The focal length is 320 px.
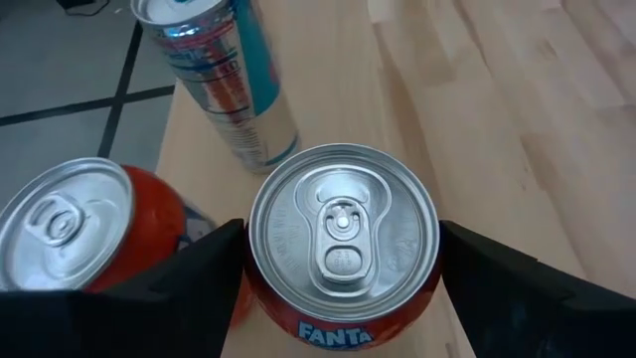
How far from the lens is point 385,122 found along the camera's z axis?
42.9cm

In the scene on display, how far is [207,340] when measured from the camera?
7.4 cm

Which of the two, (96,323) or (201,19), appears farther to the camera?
(201,19)

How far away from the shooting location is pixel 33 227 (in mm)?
119

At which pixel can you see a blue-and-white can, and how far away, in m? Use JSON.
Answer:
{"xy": [224, 81], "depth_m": 0.166}

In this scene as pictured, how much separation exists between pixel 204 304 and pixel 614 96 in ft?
1.708

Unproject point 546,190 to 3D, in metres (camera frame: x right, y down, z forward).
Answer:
(0.250, 0.009, 0.353)

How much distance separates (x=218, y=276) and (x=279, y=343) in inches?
5.25

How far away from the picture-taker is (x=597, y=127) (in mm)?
377

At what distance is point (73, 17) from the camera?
2291 millimetres

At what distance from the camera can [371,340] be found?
86 millimetres

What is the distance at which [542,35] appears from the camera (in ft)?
1.492

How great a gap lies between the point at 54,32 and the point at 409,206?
3046 millimetres

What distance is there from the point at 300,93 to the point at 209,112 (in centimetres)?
11.0

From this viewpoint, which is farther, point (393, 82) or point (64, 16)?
point (64, 16)

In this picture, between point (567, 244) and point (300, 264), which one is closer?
point (300, 264)

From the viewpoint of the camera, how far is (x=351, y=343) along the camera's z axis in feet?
0.281

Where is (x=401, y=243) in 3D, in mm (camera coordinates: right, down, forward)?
(23, 17, 90)
